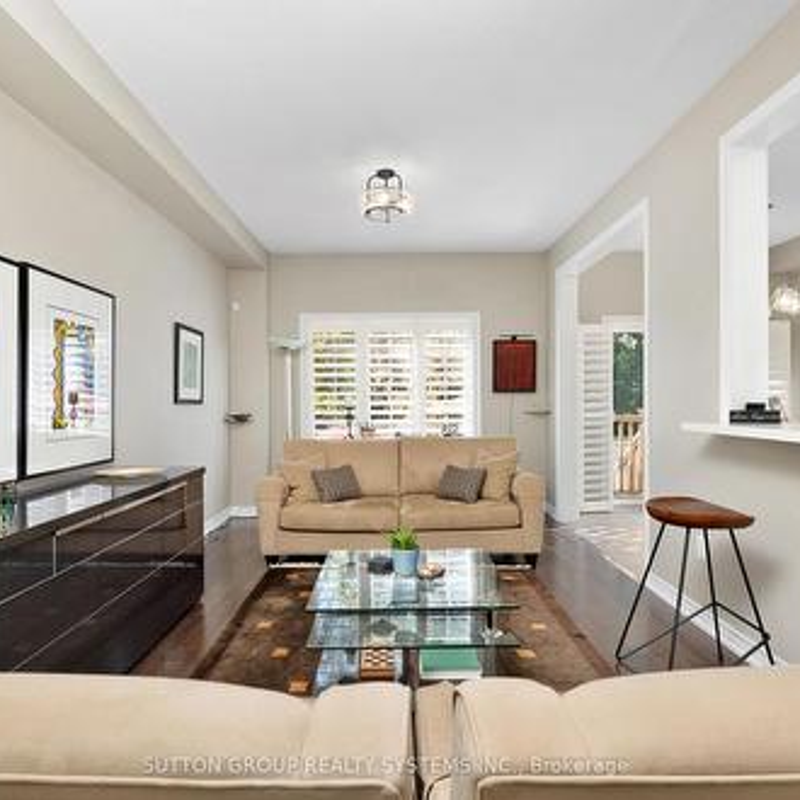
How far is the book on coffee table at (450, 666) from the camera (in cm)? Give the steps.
Endpoints: (419, 666), (482, 664)
Real size ≈ 26.6 cm
Size in the image = √((482 − 419)² + (666 − 664)²) = 63 px
Focal length ≈ 620 px
Distance from the camera = focal length × real size ÷ size in the image = 620 × 26.6 ÷ 63 = 261.8 cm
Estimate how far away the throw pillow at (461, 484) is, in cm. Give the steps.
Endpoints: (438, 483), (484, 483)
Real size ≈ 35.3 cm
Size in the image = 484 − 438 = 46 px
Distance from the camera = focal length × real size ÷ size in the image = 620 × 35.3 ÷ 46 = 475.8 cm
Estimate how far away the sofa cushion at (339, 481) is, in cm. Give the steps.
Endpoints: (313, 486), (358, 481)
Real size ≈ 34.9 cm
Size in the image = √((358 − 313)² + (486 − 481)²) = 45 px
Distance from the camera = focal length × real size ÷ size in the image = 620 × 34.9 ÷ 45 = 480.8 cm
